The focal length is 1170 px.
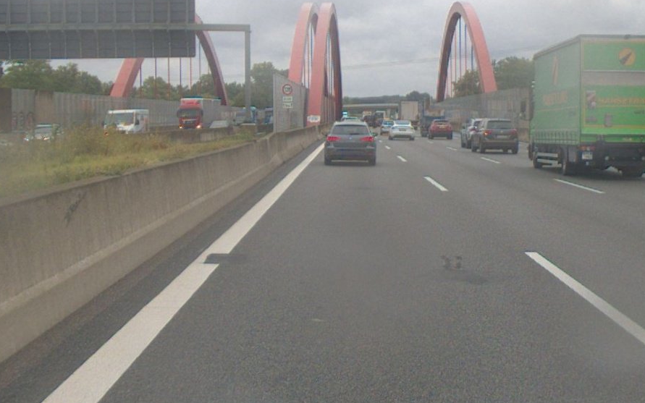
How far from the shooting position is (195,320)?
9047 mm

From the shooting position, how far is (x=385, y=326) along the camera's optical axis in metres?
8.86

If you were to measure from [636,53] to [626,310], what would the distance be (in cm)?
2182

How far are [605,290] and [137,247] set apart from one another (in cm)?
471

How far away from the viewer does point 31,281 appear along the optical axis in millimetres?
8326

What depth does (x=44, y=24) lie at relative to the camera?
7738 cm

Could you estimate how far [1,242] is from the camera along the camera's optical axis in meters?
7.75

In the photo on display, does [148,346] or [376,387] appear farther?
[148,346]

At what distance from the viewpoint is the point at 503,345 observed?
8.15 meters

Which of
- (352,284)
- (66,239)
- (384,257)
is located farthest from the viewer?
(384,257)

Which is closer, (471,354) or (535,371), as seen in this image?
(535,371)

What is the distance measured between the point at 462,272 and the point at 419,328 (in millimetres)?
3093

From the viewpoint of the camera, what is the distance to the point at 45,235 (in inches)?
347

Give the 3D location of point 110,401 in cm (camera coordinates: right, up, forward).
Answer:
(-116, -104, 654)

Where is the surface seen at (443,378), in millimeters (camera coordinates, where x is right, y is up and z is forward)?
(724, -1007, 7041)

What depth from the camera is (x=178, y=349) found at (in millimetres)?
8013

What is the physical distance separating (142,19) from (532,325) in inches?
2778

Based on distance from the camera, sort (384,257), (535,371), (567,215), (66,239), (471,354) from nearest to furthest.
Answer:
1. (535,371)
2. (471,354)
3. (66,239)
4. (384,257)
5. (567,215)

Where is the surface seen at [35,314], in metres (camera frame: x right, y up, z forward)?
(-1.95, -0.72, 8.12)

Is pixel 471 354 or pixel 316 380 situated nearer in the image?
pixel 316 380

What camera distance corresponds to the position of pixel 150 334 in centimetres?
841

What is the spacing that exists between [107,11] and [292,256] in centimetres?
6660

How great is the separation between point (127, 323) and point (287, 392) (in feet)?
8.13
